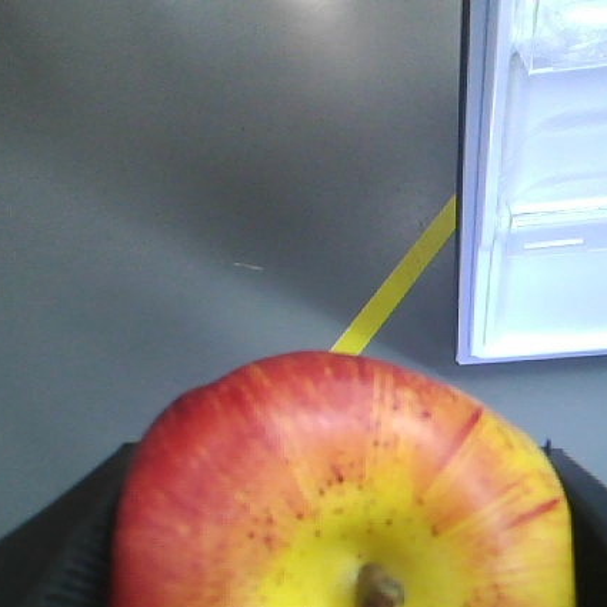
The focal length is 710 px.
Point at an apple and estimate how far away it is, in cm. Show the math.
Location: (333, 520)
Edges: (117, 518), (567, 518)
Size in pixels = 567 - 117 = 450 px
Actual size ≈ 6.0 cm
Distance = focal length · actual size / size in pixels = 710 · 6.0 / 450 = 9.5 cm
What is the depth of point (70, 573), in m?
0.080
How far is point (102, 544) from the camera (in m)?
0.089
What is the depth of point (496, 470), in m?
0.098
